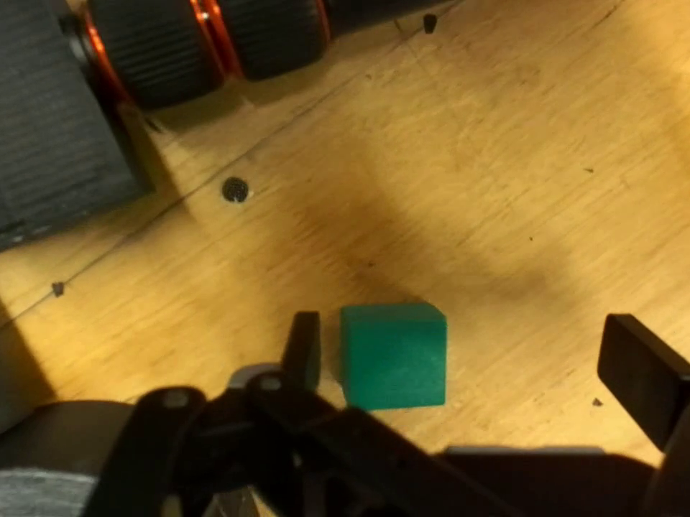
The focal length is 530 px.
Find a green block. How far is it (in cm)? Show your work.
Position in the image: (392, 334)
Edge pixels: (341, 358), (445, 355)
Apparent size = sqrt((445 - 341)^2 + (358 - 355)^2) = 104 px
Actual size: about 3.5 cm
Distance = focal length * actual size / apparent size = 530 * 3.5 / 104 = 17.8 cm
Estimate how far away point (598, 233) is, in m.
0.21
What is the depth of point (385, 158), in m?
0.19
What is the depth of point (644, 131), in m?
0.20
